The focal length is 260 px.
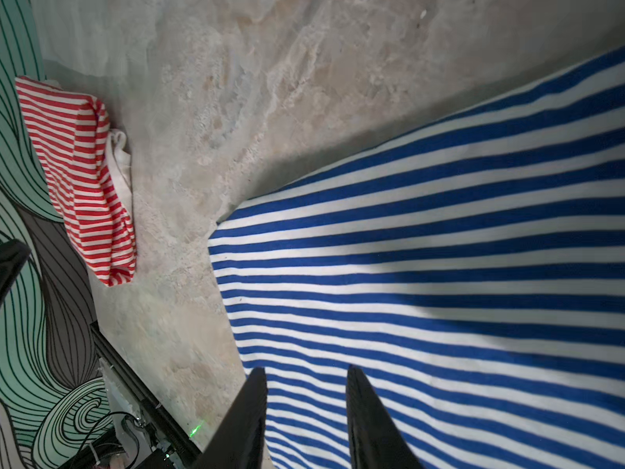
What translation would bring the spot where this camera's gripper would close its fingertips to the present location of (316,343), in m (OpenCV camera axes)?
(0.007, 0.009, 0.057)

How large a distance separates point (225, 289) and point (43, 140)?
0.350m

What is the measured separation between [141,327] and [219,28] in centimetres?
35.4

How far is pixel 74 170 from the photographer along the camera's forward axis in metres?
0.250

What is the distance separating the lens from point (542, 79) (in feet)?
0.286

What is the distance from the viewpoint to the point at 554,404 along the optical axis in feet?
0.319

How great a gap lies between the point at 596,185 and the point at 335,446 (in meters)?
0.100

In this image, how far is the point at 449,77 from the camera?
0.101 metres

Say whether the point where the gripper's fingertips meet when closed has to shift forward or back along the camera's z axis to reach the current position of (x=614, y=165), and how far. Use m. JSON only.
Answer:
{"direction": "back", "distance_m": 0.017}

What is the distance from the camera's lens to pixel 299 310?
15.2 cm

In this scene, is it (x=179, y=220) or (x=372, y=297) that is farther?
(x=179, y=220)

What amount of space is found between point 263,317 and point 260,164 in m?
0.090

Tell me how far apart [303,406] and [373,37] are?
0.633 feet

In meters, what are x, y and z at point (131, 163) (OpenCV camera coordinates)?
(-0.184, -0.068, 0.261)

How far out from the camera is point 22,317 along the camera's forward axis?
0.424 metres

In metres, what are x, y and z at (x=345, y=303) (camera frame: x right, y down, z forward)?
(0.017, 0.033, 0.135)

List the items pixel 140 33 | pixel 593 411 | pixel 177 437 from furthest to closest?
1. pixel 177 437
2. pixel 140 33
3. pixel 593 411

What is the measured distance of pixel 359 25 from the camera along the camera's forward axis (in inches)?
4.48

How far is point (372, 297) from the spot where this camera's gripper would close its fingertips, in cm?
5.0

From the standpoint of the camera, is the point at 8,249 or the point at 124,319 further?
the point at 124,319

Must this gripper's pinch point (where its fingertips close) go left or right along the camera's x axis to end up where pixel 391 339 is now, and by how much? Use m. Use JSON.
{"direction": "right", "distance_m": 0.041}

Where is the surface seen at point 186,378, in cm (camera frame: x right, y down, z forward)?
(-14.9, 15.8, 30.8)

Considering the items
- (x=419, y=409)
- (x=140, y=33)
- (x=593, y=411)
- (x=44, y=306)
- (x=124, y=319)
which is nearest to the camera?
(x=593, y=411)

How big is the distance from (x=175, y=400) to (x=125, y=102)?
34.0 cm

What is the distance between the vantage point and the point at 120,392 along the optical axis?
0.484 metres

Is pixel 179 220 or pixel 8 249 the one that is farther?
pixel 179 220

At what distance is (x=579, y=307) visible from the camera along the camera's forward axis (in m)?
0.089
